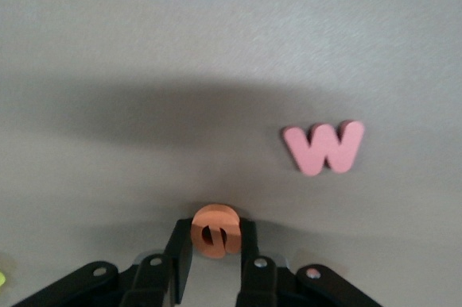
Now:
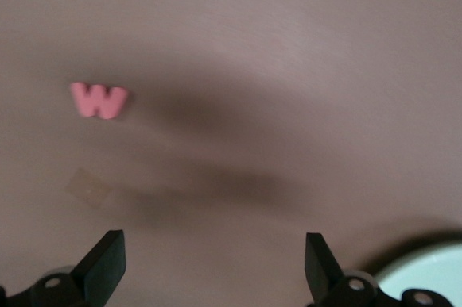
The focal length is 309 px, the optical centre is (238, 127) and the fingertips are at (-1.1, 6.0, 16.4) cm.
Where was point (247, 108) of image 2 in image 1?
out of view
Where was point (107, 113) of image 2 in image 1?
[344, 162]
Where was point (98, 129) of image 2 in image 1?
[332, 190]
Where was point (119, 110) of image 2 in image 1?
[356, 156]
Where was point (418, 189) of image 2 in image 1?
out of view
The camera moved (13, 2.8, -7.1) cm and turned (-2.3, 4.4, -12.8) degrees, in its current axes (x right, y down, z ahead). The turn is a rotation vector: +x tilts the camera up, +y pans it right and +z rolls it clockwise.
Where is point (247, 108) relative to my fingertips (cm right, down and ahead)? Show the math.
Same point in image 1: out of view, so can't triangulate
Estimated depth ≈ 22.5 cm
Right of the camera = (x - centre x) × depth / focal length = (247 - 238) × 22.5 / 309 = 0.7 cm
Down from the camera = (y - centre y) × depth / focal length = (108 - 127) × 22.5 / 309 = -1.4 cm
Offset = (right, down, depth) - fingertips = (0.7, -1.4, 22.5) - (-1.1, 6.0, 16.4) = (1.8, -7.4, 6.1) cm
Between the fingers? no
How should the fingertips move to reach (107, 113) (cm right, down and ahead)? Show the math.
Same point in image 1: (344, 162)
Lens distortion: small
With the camera's turn undone = (344, 162) rotated by (2.3, -4.4, 12.8) degrees = (309, 168)
Disparity in x = 309 - 107 = 202 px
Pixels from centre = 309 - 238 = 71 px
Depth = (focal length × move right - pixels from centre × move ahead) / disparity = (309 × 13 - 71 × (-7.1)) / 202 = (4017 - (-504.1)) / 202 = 4521.1 / 202 = 22.4 cm
Right of the camera = (x - centre x) × depth / focal length = (107 - 238) × 22.4 / 309 = -9.5 cm
Down from the camera = (y - centre y) × depth / focal length = (113 - 127) × 22.4 / 309 = -1.0 cm
Offset = (right, down, depth) - fingertips = (-9.5, -1.0, 22.4) - (-1.1, 6.0, 16.4) = (-8.4, -7.0, 6.0) cm
Between the fingers? no
